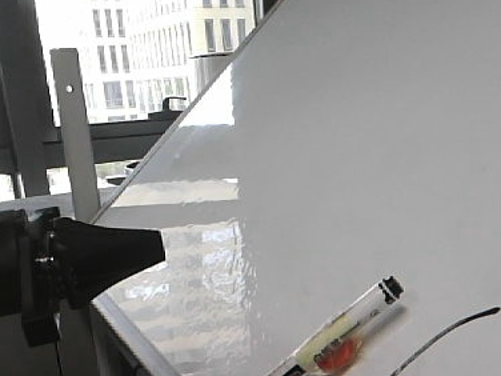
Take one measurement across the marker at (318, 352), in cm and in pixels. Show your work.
Actual span ≈ 2.7 cm
Endpoints: (308, 340), (335, 371)
Apparent span = √((335 − 308)² + (371 − 340)²) = 41 px
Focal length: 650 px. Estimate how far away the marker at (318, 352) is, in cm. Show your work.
Depth = focal length × actual span / apparent span = 650 × 2.7 / 41 = 42.8 cm
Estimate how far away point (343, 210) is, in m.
0.55
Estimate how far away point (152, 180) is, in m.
0.97
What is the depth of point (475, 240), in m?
0.42
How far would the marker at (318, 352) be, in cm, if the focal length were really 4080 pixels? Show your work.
Depth = focal length × actual span / apparent span = 4080 × 2.7 / 41 = 268.7 cm
